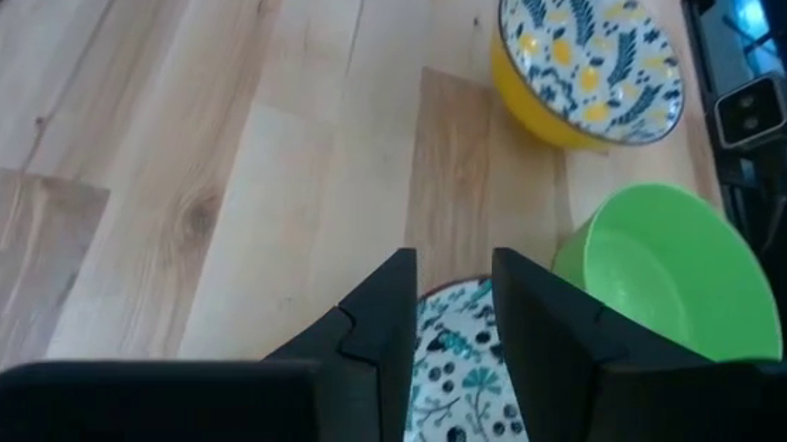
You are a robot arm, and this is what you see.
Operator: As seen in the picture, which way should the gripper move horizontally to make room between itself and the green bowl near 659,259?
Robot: Left.
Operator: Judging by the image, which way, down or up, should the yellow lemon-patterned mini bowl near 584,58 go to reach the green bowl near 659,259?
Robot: Down.
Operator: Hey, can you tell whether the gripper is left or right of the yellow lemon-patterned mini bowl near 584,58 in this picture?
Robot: Left.
